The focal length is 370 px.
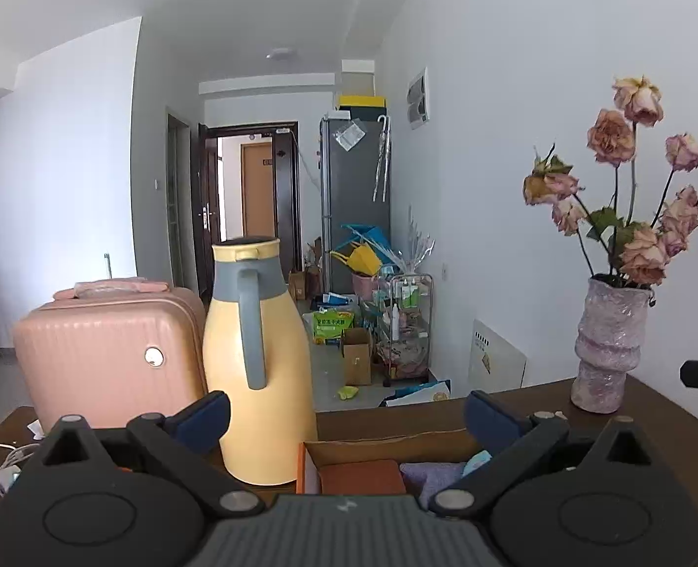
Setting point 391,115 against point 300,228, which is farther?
point 300,228

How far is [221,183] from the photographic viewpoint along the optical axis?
183.86 inches

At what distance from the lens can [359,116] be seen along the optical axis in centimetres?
291.5

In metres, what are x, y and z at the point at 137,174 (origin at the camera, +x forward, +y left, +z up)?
(2.363, 1.584, 0.838)

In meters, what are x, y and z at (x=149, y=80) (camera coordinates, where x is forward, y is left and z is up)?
(2.372, 1.624, 1.692)

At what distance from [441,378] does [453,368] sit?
0.584 feet

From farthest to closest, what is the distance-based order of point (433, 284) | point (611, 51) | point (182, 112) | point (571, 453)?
point (182, 112) > point (433, 284) > point (611, 51) > point (571, 453)

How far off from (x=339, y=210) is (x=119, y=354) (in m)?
2.704

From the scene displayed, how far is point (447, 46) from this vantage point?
5.177ft

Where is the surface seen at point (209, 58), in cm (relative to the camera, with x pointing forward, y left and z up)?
(311.4, 143.5, 235.0)

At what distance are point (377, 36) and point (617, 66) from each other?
2706mm

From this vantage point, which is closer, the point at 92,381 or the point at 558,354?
the point at 92,381

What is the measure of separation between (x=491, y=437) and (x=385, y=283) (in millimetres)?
2160

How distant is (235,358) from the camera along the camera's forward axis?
1.266 ft

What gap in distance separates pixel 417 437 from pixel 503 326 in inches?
41.17

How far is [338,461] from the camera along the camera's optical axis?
1.412 feet

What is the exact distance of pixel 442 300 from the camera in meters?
1.972

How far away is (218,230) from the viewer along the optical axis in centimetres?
435.4

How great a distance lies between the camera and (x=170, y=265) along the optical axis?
3185 mm

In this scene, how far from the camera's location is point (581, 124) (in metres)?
0.796

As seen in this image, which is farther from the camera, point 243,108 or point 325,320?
point 243,108

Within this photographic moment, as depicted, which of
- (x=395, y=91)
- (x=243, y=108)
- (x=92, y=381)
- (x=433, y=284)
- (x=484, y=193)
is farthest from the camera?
(x=243, y=108)

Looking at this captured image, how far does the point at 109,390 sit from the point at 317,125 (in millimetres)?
4479
